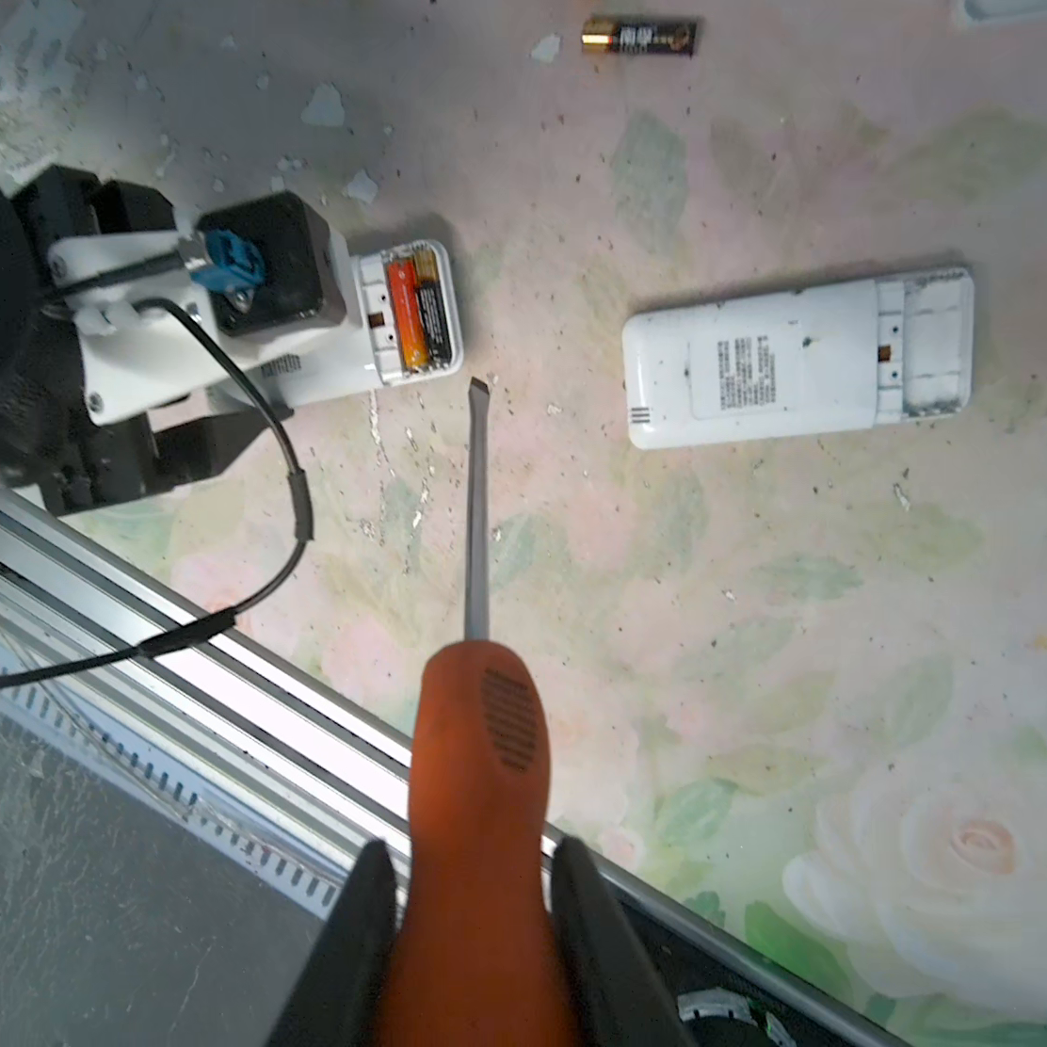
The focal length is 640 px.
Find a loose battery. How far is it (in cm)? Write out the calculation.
Location: (638, 36)
Edges: (582, 33), (698, 37)
Apparent span = √((698 − 582)² + (37 − 33)²) = 116 px
Physical span ≈ 4.4 cm
Distance from the camera = focal length × physical span / apparent span = 640 × 4.4 / 116 = 24.3 cm
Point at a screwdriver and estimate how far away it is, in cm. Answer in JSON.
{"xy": [475, 718], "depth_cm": 9.7}
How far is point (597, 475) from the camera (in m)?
0.296
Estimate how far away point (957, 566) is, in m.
0.271
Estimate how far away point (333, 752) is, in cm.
36.3
